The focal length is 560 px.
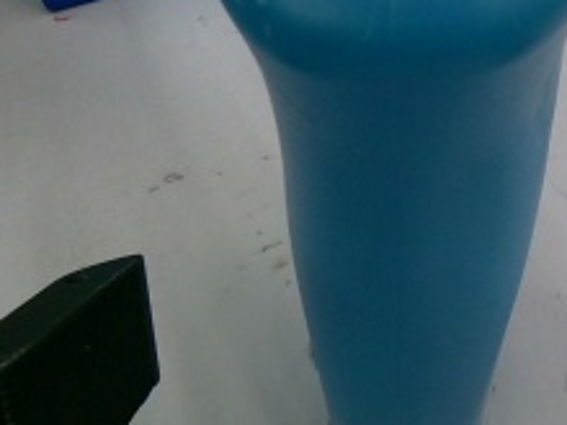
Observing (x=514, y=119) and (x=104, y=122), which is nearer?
(x=514, y=119)

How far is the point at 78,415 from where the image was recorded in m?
0.077

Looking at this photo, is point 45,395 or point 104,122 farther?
point 104,122

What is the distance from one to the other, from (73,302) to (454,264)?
5.4 centimetres

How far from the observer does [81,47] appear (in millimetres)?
362

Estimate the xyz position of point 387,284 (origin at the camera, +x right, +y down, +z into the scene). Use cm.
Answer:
(1.6, 1.1, 8.5)

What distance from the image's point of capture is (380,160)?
6.8 centimetres

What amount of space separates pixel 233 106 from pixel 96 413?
23.1cm

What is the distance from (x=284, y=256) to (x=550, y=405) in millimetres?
111

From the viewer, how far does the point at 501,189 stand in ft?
0.243

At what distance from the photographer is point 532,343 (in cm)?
17.7

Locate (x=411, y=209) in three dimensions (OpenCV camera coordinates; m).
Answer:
(0.017, 0.000, 0.073)

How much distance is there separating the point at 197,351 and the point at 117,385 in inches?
4.60

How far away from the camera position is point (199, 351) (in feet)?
0.656

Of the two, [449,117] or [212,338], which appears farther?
[212,338]

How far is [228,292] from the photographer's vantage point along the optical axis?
0.707 feet

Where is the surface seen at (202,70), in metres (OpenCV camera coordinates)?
(-0.043, -0.078, 0.325)

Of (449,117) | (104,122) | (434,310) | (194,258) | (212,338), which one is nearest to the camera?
(449,117)

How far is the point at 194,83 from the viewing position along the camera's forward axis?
0.317 metres

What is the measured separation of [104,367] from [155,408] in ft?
0.373

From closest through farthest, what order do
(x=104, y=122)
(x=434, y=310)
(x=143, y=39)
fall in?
(x=434, y=310) < (x=104, y=122) < (x=143, y=39)

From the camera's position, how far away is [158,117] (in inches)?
11.83
